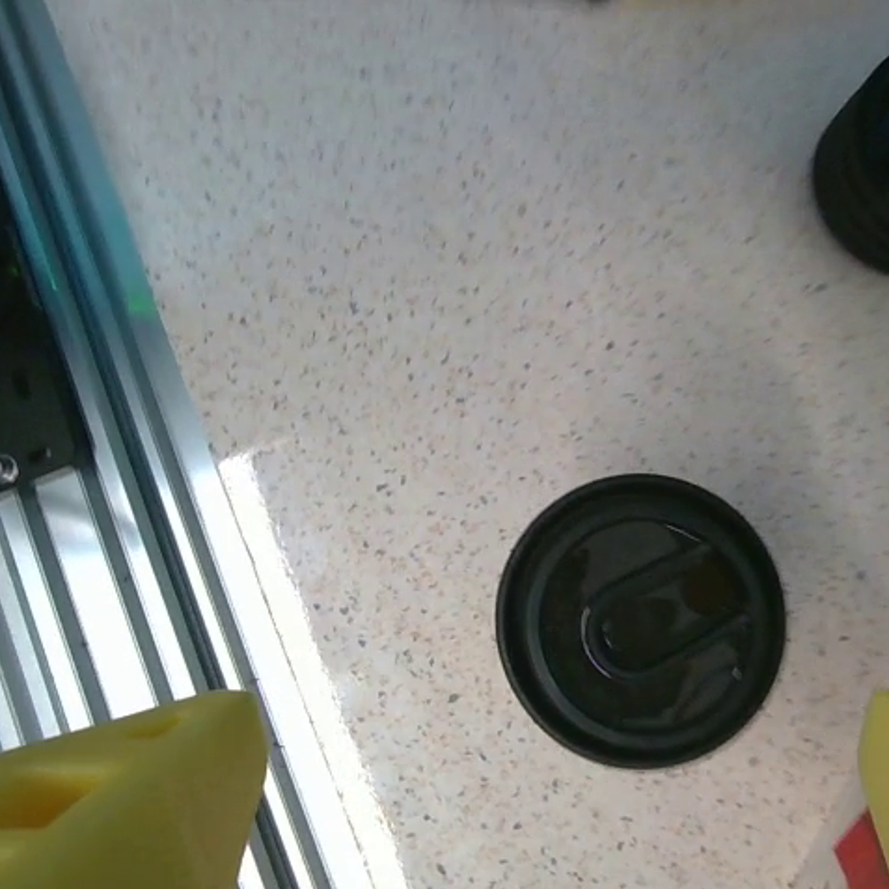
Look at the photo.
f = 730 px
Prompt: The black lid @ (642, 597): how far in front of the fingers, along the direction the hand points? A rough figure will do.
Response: 11cm

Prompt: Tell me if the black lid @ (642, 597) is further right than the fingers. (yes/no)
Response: yes

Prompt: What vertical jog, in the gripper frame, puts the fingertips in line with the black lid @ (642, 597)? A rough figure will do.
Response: down by 6cm

